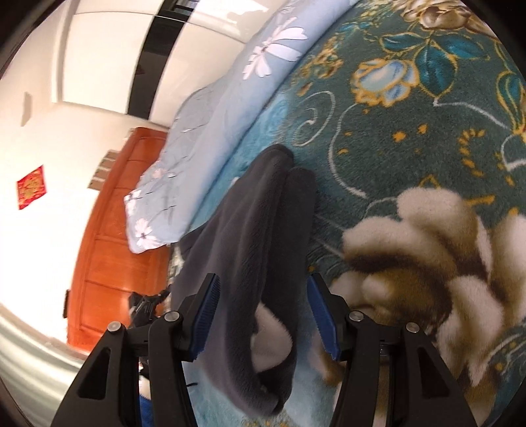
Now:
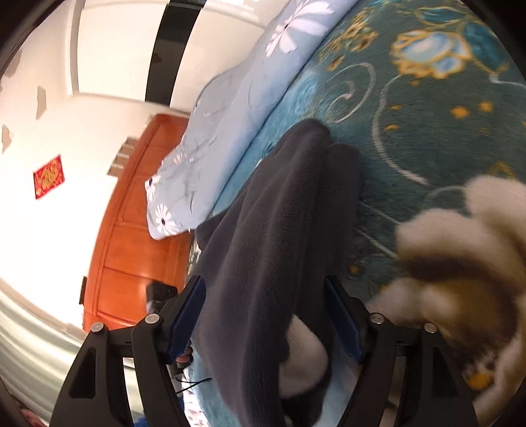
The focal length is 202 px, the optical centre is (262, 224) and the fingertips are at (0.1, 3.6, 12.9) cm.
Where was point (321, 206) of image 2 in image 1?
[283, 218]
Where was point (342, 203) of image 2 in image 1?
[300, 216]
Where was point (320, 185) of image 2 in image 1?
[282, 200]
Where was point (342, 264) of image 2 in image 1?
[301, 265]
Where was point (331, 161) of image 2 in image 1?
[291, 182]
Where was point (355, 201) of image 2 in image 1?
[312, 214]
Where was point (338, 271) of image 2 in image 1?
[298, 270]
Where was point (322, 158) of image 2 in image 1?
[284, 178]
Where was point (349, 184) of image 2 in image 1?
[306, 201]
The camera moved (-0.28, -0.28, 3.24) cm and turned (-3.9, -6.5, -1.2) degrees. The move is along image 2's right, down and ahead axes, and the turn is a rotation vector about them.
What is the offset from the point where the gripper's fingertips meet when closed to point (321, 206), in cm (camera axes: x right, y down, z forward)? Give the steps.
Match in image 1: (283, 218)
Lens distortion: too large to triangulate
Depth ≈ 12.2 cm
Right of the camera = (x - centre x) · depth / focal length = (321 - 262) · 12.2 / 202 = 3.6 cm
Down from the camera = (y - centre y) · depth / focal length = (206 - 224) · 12.2 / 202 = -1.1 cm
From the fingertips = (right, down, depth) - fingertips = (3.6, -1.1, 12.2) - (0.1, 3.6, 12.9) = (3.5, -4.7, -0.7) cm
Is that point where the fingertips would close? no
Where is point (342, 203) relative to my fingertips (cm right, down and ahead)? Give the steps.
Match in image 1: (300, 216)
Lens distortion: too large to triangulate
Depth ≈ 12.0 cm
Right of the camera ≈ 5.1 cm
Down from the camera ≈ -1.3 cm
From the fingertips = (right, down, depth) - fingertips = (5.1, -1.3, 12.0) - (0.1, 3.6, 12.9) = (5.0, -4.9, -0.9) cm
Is that point where the fingertips would close? no
